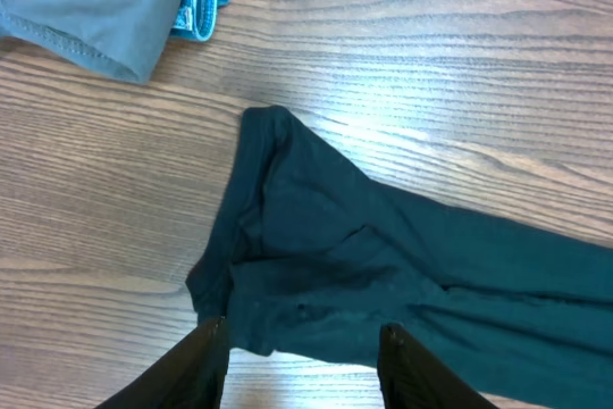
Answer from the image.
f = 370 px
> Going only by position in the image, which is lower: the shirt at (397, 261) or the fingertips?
The fingertips.
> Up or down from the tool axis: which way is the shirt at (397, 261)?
Down.
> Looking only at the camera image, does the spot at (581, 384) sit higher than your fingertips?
No.
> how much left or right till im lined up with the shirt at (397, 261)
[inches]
3.0 inches right.
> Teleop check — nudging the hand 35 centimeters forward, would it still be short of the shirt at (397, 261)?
No.
